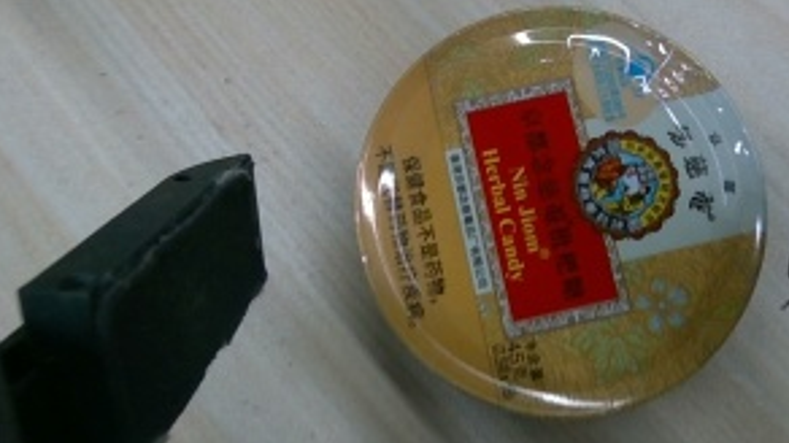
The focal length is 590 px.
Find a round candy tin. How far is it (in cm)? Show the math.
Location: (560, 193)
Opposite edges: (358, 212), (763, 212)
Size in the image = 763 - 358 = 405 px
Physical size ~ 6.8 cm
Distance = focal length * physical size / size in the image = 590 * 6.8 / 405 = 9.9 cm
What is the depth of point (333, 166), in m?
0.125
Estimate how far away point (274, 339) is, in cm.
12.0
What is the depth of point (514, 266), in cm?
9.7
